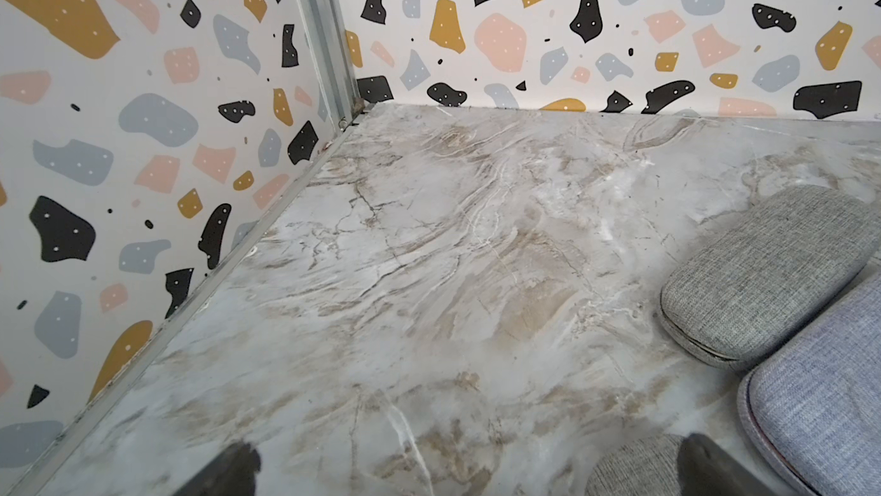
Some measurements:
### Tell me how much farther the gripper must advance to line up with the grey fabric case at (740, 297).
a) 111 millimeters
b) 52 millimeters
a

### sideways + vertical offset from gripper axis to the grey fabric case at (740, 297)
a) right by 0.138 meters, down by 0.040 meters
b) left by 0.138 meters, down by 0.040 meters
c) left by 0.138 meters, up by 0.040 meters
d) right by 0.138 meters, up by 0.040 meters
a

